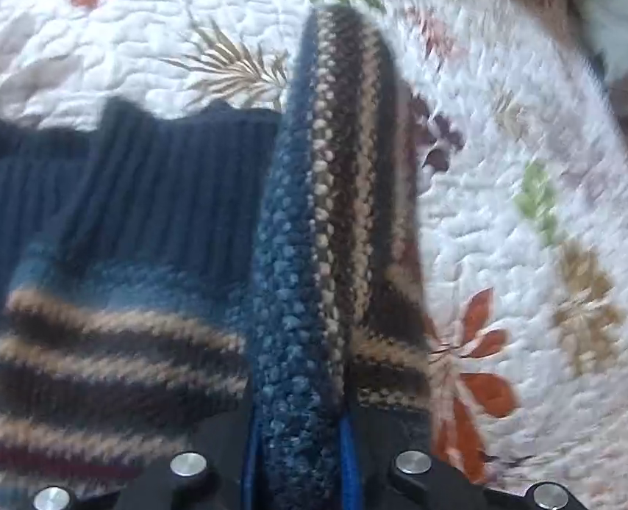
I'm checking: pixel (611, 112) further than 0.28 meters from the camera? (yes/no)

yes

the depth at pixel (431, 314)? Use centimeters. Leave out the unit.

26.2

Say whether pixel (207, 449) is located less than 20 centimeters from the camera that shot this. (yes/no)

yes

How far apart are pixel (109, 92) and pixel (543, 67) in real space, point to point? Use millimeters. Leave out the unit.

515

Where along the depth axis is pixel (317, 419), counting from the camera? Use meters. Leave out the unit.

0.093

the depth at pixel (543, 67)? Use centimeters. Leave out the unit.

49.2

